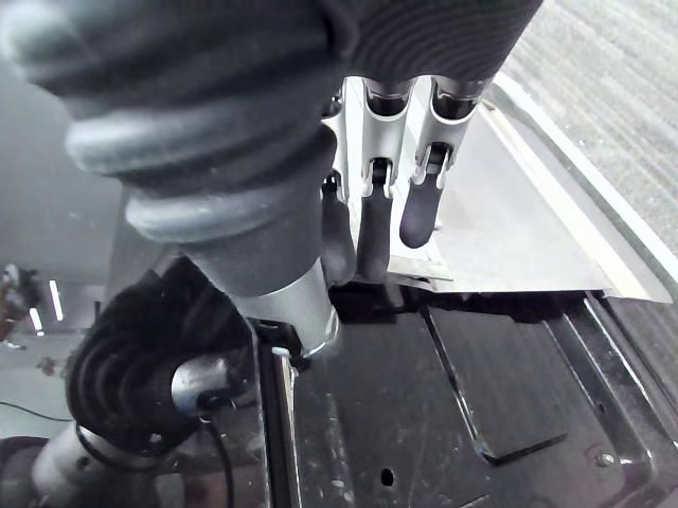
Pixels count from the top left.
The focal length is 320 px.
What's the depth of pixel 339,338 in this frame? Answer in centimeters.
12.5 centimeters, roughly.
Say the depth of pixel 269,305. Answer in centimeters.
Estimated at 7.7 centimeters.
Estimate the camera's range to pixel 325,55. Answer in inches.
Approximately 1.9 inches.
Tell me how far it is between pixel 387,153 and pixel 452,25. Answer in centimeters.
About 7.3 centimeters.
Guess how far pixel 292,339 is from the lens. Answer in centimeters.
8.8 centimeters, roughly.
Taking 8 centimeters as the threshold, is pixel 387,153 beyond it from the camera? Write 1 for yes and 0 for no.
1
